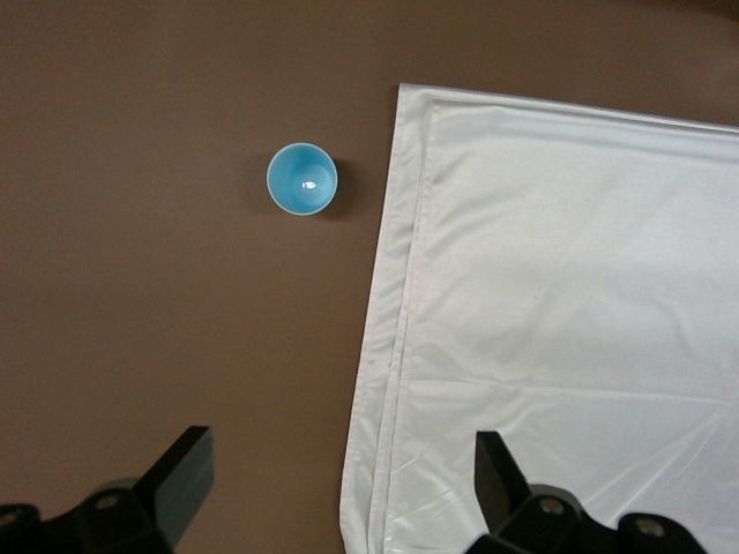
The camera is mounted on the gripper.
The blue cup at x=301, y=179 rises 5.9 cm from the table.
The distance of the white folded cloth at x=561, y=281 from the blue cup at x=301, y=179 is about 35.7 cm.
